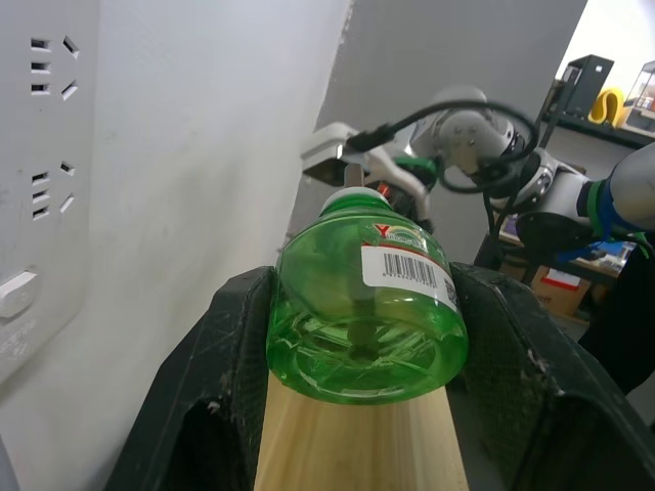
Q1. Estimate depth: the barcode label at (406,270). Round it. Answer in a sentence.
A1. In camera coordinates, the barcode label at (406,270) has a depth of 8 cm.

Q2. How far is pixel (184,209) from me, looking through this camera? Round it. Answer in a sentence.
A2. The distance between the camera and pixel (184,209) comes out to 33 cm.

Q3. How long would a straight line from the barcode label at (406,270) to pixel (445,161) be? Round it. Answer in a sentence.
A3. distance from the barcode label at (406,270) to pixel (445,161) is roughly 29 cm

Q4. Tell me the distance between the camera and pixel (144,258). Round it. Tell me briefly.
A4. Pixel (144,258) lies at roughly 30 cm from the camera.

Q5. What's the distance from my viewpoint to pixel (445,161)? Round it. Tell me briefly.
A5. Pixel (445,161) lies at roughly 35 cm from the camera.

